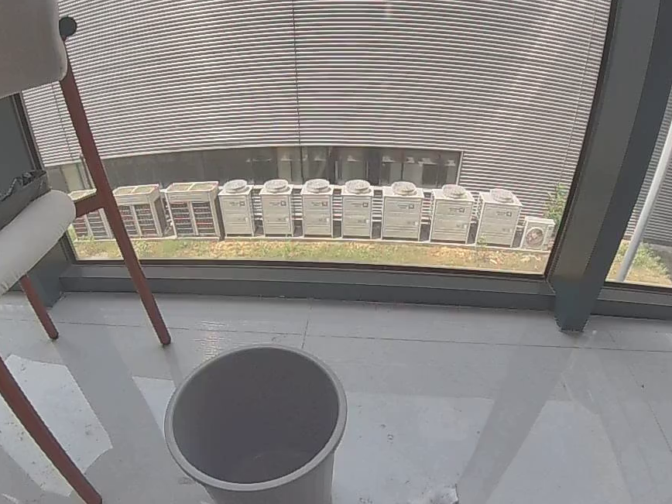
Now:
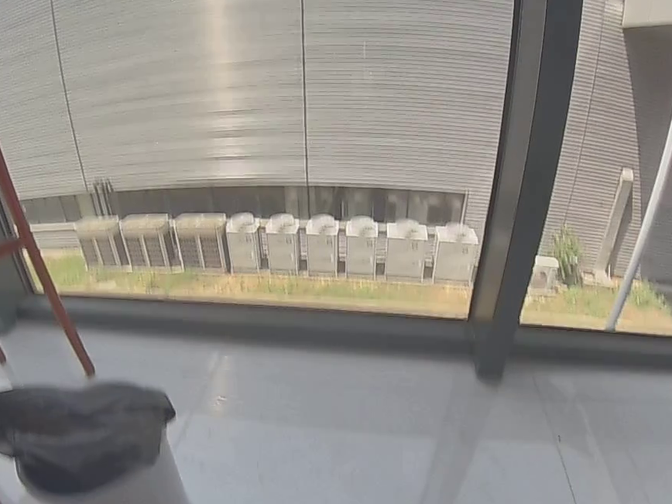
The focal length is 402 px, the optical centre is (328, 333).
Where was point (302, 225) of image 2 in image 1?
[295, 188]
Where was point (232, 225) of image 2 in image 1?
[224, 190]
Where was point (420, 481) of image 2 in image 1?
[420, 443]
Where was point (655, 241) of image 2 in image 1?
[655, 203]
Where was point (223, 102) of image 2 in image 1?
[210, 65]
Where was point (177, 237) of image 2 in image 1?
[169, 204]
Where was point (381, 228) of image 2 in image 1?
[376, 190]
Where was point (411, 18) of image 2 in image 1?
out of view
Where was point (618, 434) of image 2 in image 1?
[616, 396]
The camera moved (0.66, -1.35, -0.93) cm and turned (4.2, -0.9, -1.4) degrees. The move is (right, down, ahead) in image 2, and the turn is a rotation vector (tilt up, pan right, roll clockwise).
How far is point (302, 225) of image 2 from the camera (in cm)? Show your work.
In image 1: (295, 188)
Lens distortion: small
Corrected for the turn = (295, 188) rotated by (-4.2, 0.9, 1.4) degrees = (305, 220)
Disparity in y = 220 - 225 = -5 px, too small to triangulate
Depth by eye: about 97.5 cm
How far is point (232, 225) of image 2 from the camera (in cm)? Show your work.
In image 1: (224, 190)
Lens distortion: small
Corrected for the turn = (224, 190) rotated by (-4.2, 0.9, 1.4) degrees = (236, 221)
Disparity in x = 236 - 232 = 4 px, too small to triangulate
Depth by eye: about 99.9 cm
